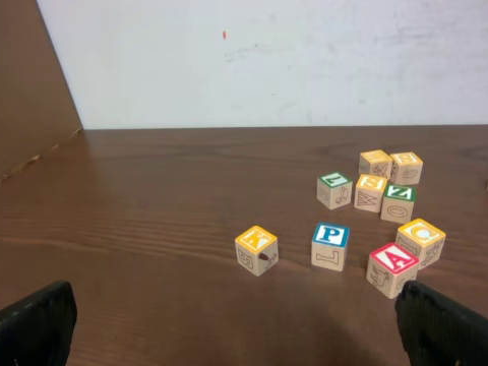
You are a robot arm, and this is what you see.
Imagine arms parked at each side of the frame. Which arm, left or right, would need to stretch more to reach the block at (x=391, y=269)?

left

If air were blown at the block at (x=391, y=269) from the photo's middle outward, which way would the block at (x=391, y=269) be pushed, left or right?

right

